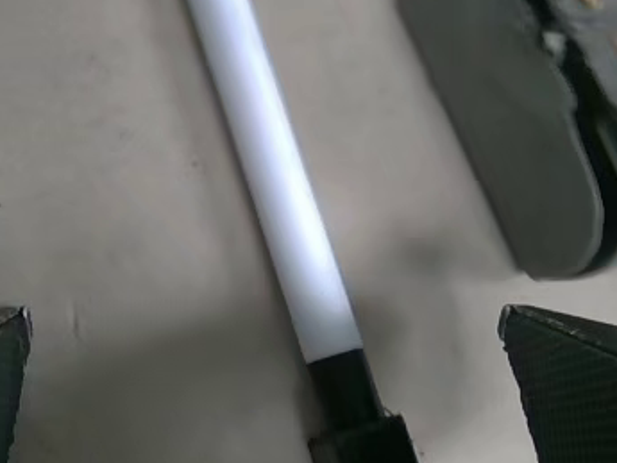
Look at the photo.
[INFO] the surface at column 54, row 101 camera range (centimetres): 11.1
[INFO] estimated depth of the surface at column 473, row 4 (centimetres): 12.1
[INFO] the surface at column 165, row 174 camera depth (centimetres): 11.3
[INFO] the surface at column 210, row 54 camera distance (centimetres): 11.9
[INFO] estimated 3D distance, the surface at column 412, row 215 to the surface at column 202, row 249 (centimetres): 3.7
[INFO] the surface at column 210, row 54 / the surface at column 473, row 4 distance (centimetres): 4.3
